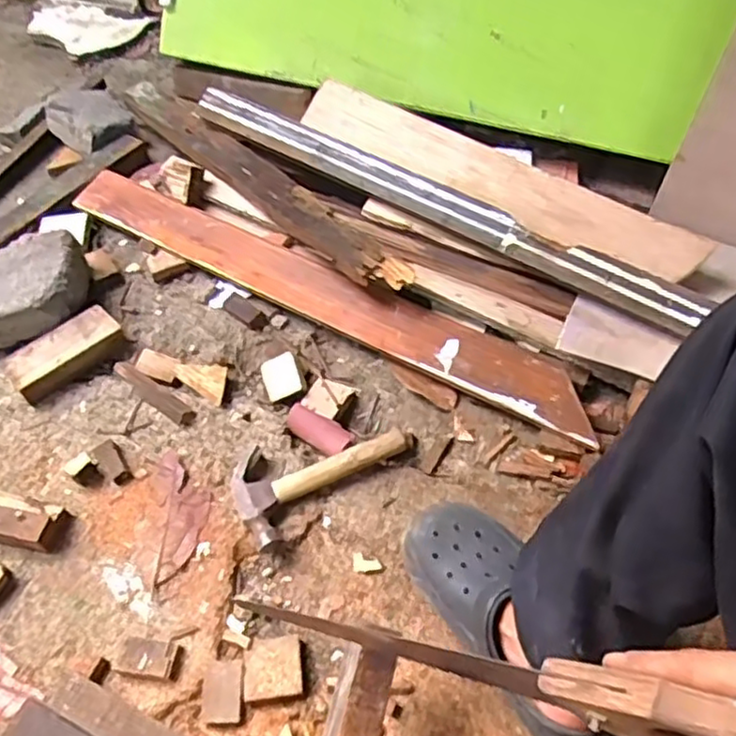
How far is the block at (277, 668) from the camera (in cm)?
74.1
